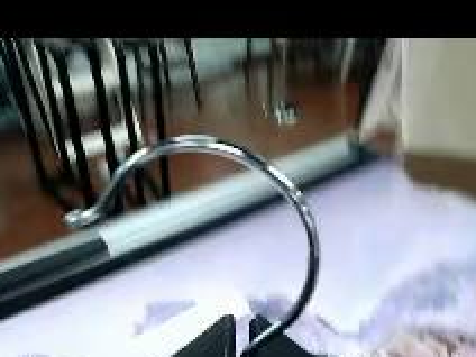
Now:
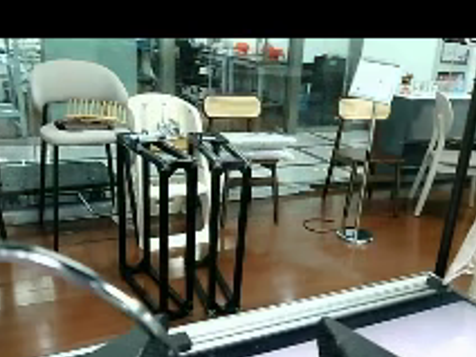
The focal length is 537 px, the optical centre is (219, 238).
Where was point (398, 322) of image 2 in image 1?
[324, 189]
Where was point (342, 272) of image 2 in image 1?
[271, 151]
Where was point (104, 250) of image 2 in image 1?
[20, 162]
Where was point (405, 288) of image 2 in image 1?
[329, 154]
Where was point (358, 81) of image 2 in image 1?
out of view
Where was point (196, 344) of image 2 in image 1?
[114, 244]
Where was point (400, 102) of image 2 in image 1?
out of view
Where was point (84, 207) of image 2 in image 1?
out of view
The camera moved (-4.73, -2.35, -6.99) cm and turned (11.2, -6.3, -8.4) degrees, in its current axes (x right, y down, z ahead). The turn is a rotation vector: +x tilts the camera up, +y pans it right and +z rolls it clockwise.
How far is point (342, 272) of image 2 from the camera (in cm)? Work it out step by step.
Match in image 1: (271, 151)
Lens distortion: small
Without the rotation = (271, 151) rotated by (-11.2, 6.3, 8.4) degrees = (335, 269)
Shift in x = 335 - 342 = -7 px, too small to triangulate
Depth by eye ≈ 266.2 cm
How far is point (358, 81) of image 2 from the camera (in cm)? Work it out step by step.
Match in image 1: out of view, so can't triangulate
Depth by eye ≈ 314.9 cm
